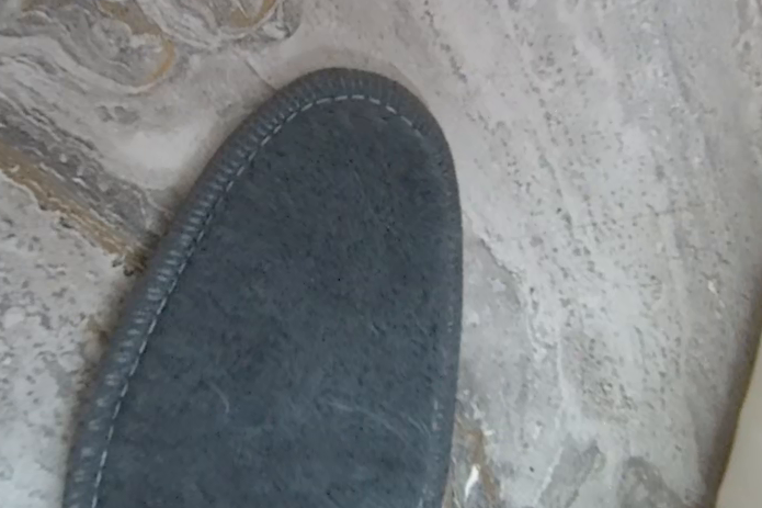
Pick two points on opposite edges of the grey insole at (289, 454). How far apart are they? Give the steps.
Actual span ≈ 8.4 cm
Opposite edges: (75, 426), (449, 476)
Span in the image = √((449 - 75)² + (476 - 426)²) = 377 px
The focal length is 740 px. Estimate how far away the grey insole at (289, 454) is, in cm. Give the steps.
Distance from the camera = focal length × actual span / span in the image = 740 × 8.4 / 377 = 16.5 cm
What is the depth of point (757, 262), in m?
0.212
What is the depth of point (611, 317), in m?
0.194
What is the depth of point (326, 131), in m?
0.155
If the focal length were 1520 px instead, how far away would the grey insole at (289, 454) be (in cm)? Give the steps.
Distance from the camera = focal length × actual span / span in the image = 1520 × 8.4 / 377 = 33.9 cm
